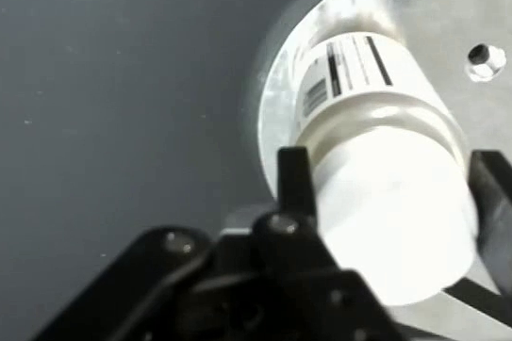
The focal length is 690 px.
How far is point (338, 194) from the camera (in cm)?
15.7
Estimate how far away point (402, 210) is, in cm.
15.3
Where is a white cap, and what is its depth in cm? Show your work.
Location: (398, 216)
Edges: (368, 131), (424, 298)
Span in the image = √((424 − 368)² + (298 − 131)²) = 176 px
Real span ≈ 4.1 cm
Distance from the camera = focal length × real span / span in the image = 690 × 4.1 / 176 = 16.1 cm
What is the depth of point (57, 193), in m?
0.323
